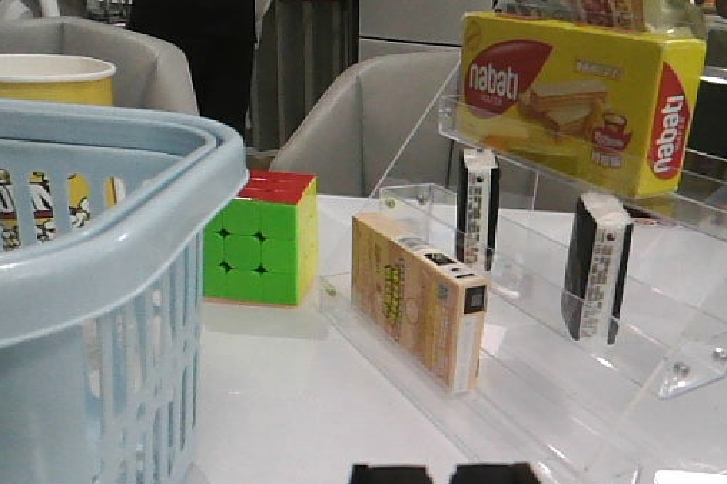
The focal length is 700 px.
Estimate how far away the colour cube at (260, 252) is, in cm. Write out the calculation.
Physical size ≈ 11.2 cm
Edge pixels: (258, 301), (265, 173)
Size in pixels = √((265 − 258)² + (301 − 173)²) = 128 px
Depth = focal length × physical size ÷ size in pixels = 700 × 11.2 ÷ 128 = 61.2 cm
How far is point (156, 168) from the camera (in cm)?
35.7
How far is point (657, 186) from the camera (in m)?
0.433
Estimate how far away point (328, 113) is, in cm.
101.3
